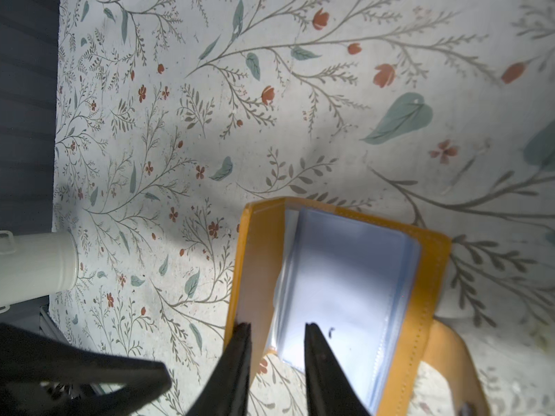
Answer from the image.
I need to know which is nearer the camera, the bluish sleeve pages @ (346, 281) or the spot at pixel (284, 156).
bluish sleeve pages @ (346, 281)
camera-to-spot at pixel (175, 130) minus camera-to-spot at pixel (408, 343)? Answer in centimeters. Number only.
10.8
Is the spot at pixel (401, 339) out past 15 cm from the camera? (Y/N)
N.
Could you estimate how far the spot at pixel (536, 369) is from the camera? Answer in centimeters. Number only.
9.8
